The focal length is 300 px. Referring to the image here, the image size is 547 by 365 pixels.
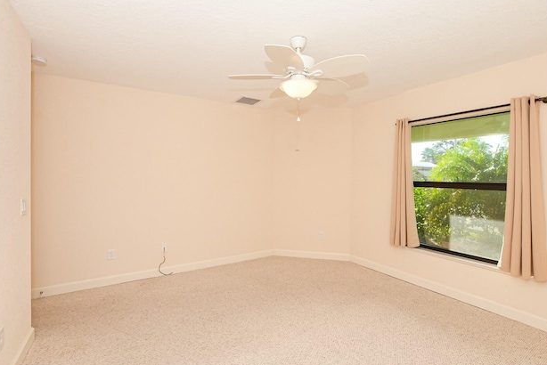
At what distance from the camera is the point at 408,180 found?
3762mm

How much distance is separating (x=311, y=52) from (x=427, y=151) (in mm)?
2144

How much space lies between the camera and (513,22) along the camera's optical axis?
2.11 metres

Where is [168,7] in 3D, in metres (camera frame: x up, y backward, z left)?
(1.15, -1.97, 0.69)

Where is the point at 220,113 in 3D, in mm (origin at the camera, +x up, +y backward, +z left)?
(1028, -4467, 789)

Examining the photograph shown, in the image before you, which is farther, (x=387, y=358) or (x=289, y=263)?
(x=289, y=263)

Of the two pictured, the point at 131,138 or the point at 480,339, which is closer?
the point at 480,339

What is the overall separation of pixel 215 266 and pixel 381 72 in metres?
3.37

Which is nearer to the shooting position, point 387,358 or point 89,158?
point 387,358

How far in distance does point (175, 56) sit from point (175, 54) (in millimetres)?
41

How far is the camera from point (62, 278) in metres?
3.40

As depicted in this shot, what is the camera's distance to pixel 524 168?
267cm

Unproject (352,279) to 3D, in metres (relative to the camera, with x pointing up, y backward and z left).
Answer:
(-1.27, -3.89, -1.03)

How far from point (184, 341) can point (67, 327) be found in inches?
43.5

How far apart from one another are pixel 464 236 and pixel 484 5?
2421 mm

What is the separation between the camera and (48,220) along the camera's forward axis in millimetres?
3327

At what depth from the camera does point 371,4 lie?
6.23 ft

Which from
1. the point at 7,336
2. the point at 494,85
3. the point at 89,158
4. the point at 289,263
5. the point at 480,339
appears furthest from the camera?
the point at 289,263

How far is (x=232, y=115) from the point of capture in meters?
4.60

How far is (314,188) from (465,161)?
216cm

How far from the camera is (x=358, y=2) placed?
188cm

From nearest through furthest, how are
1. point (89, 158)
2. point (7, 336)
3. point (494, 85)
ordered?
point (7, 336)
point (494, 85)
point (89, 158)

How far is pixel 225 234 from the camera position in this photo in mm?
4578
